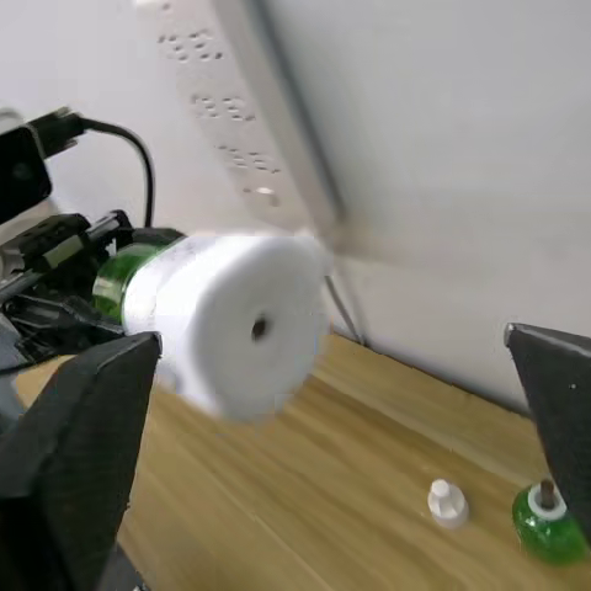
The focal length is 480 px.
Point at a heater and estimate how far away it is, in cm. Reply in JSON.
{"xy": [239, 320], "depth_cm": 14.1}
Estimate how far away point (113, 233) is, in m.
0.237
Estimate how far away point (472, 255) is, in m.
0.308
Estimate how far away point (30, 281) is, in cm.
21.1
